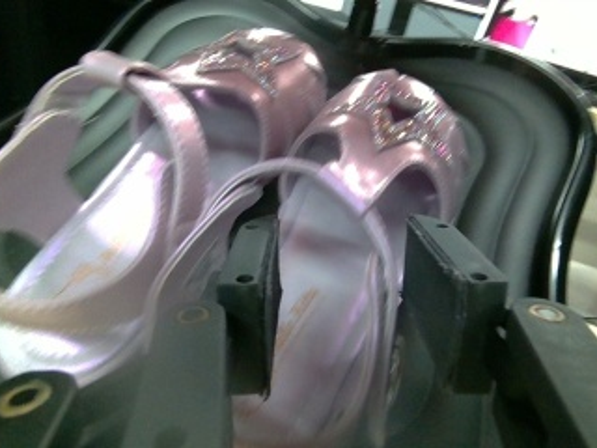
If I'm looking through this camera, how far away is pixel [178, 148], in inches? 4.5 inches
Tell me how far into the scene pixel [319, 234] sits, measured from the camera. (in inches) 5.8 inches
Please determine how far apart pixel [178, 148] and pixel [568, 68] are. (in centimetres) 155.6 centimetres
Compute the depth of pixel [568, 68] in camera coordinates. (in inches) 50.5 inches
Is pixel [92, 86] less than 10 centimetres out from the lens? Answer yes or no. no
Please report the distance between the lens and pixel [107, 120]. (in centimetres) 21.2 centimetres
